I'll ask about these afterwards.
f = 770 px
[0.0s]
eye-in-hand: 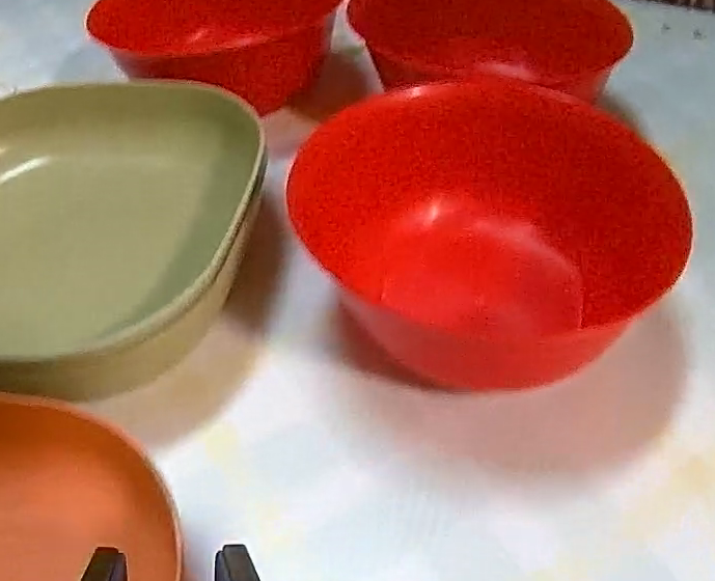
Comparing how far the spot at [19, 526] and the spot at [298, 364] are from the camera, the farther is the spot at [298, 364].
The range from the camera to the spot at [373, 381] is 0.229 meters.
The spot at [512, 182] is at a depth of 0.261 meters.
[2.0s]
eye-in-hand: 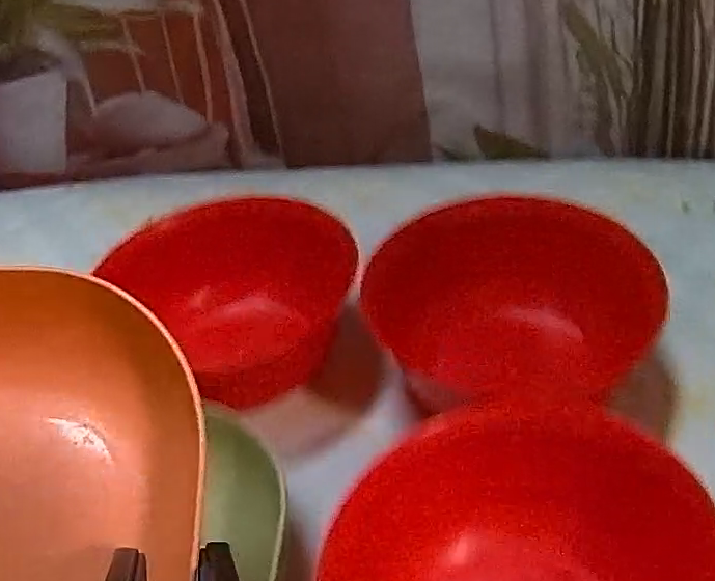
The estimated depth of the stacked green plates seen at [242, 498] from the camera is 0.259 meters.
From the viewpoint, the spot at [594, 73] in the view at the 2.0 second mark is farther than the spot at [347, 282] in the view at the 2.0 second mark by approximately 0.180 meters.
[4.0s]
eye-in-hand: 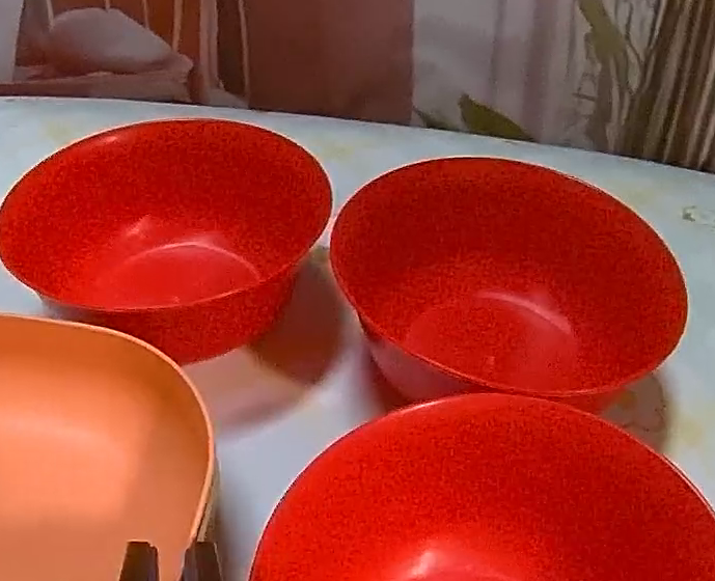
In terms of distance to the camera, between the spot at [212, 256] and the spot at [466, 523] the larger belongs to the spot at [212, 256].
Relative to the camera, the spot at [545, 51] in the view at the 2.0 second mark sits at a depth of 0.473 meters.
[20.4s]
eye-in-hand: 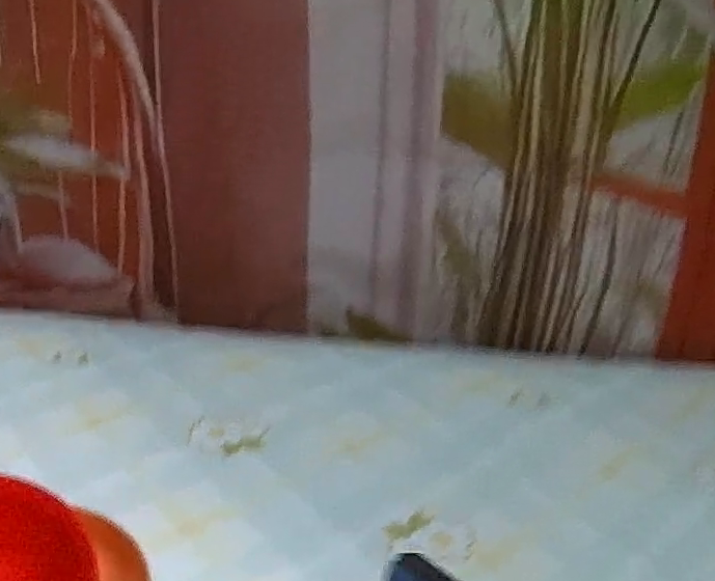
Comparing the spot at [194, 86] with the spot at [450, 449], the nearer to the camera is the spot at [450, 449].
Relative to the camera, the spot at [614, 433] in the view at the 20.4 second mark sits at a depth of 0.463 meters.
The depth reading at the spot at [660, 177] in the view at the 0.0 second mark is 0.220 meters.
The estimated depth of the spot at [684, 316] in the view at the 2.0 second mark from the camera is 0.328 meters.
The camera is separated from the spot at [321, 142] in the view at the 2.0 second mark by 0.553 meters.
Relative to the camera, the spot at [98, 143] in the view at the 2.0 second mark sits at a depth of 0.564 meters.
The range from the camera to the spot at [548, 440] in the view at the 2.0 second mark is 0.233 meters.
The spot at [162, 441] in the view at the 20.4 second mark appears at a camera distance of 0.427 meters.
